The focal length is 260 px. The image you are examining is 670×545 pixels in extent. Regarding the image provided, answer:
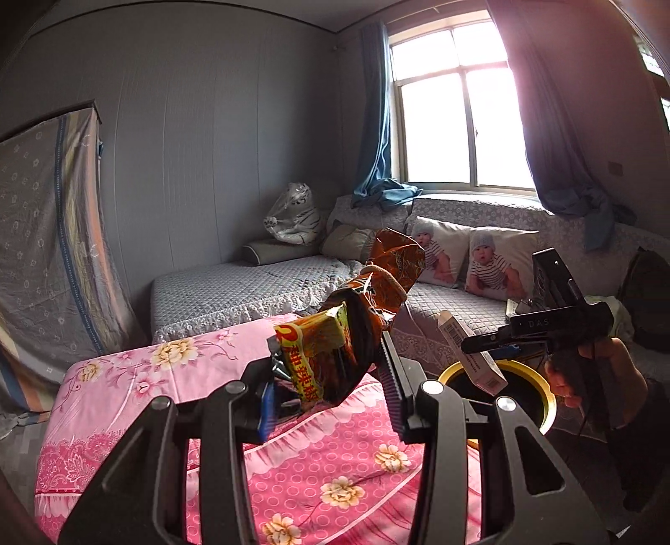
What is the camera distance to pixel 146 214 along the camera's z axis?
1448 mm

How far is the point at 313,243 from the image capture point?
6.898 feet

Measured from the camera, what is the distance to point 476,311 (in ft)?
3.16

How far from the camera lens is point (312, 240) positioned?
2105mm

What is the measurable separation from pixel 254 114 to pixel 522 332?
2306mm

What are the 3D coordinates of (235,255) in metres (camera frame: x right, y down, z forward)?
(-0.812, -0.143, 1.996)

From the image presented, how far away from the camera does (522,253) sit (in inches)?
40.43

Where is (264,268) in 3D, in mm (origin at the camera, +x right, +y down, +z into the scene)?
(-497, -31, 1762)

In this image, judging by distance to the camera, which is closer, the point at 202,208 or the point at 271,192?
the point at 202,208

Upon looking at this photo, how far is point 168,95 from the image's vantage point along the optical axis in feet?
4.24

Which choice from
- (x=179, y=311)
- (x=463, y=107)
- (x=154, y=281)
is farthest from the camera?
(x=463, y=107)

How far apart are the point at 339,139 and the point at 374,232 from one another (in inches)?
50.13

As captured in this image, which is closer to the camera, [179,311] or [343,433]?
[343,433]

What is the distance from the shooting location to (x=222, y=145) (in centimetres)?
171.8

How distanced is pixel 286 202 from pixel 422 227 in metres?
1.01

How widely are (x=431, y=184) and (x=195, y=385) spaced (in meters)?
2.16

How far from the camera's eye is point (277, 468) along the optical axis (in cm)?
26.6

